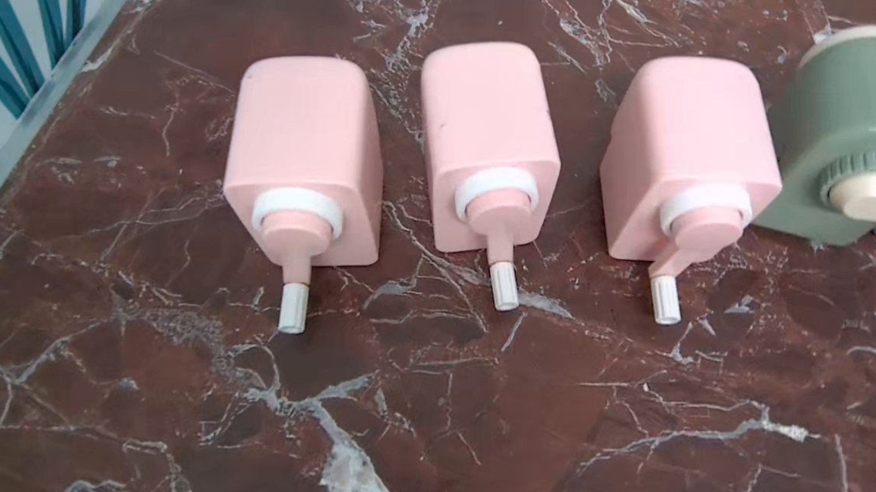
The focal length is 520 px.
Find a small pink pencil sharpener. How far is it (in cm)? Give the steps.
Location: (303, 173)
Endpoints: (302, 57), (302, 330)
Apparent span = 330 - 57 = 273 px
True span: about 11.4 cm
Distance = focal length * true span / apparent span = 520 * 11.4 / 273 = 21.7 cm
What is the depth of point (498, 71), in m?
0.23
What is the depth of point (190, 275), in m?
0.26
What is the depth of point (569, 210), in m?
0.29
